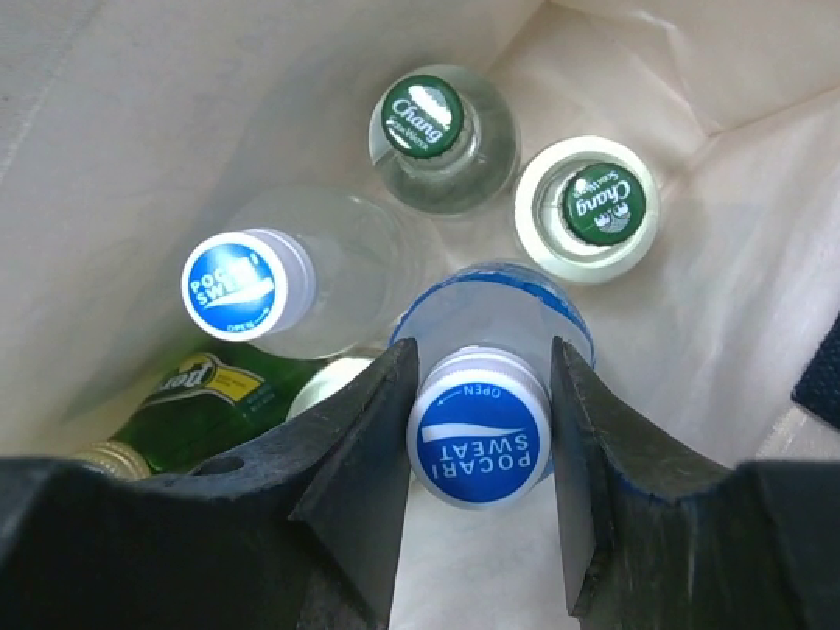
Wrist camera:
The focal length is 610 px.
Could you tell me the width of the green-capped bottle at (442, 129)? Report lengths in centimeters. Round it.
~6 centimetres
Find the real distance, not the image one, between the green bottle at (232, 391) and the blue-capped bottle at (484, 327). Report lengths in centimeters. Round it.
~16 centimetres
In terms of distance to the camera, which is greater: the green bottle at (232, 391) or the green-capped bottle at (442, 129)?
the green bottle
